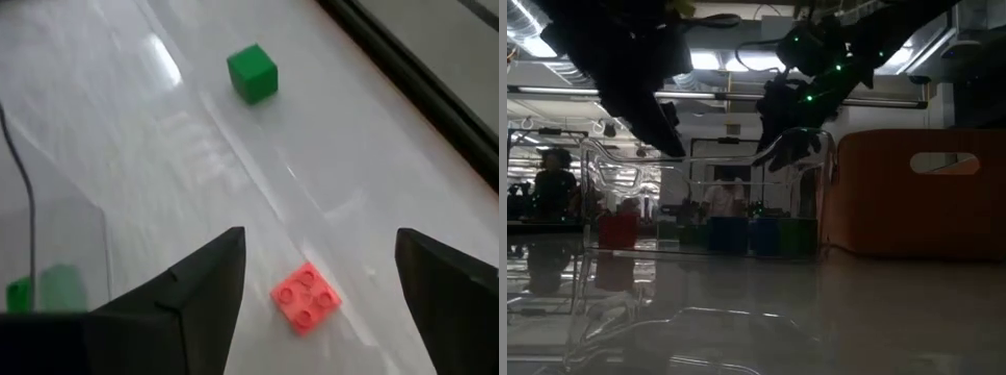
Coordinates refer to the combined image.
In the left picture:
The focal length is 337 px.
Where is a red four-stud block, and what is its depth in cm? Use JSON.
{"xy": [305, 297], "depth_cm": 20.7}
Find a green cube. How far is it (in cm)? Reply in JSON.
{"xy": [253, 72], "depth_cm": 26.8}
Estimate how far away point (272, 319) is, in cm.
21.8
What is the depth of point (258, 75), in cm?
26.8
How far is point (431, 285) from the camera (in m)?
0.084
